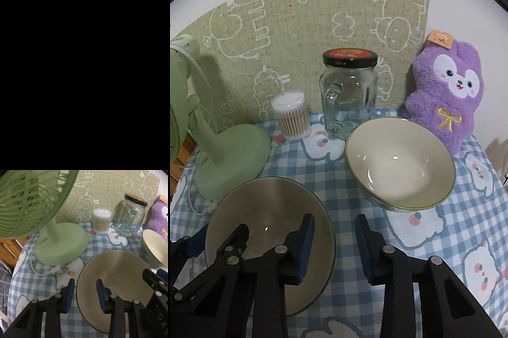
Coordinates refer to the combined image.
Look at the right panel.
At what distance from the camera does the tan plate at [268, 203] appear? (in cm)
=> 14.7 cm
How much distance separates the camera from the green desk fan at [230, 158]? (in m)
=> 0.223 m
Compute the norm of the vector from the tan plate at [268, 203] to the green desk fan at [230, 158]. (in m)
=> 0.142 m
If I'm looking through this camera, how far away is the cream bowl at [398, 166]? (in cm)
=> 19.6 cm
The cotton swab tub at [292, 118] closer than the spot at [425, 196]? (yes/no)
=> no
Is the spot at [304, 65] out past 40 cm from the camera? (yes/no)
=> no
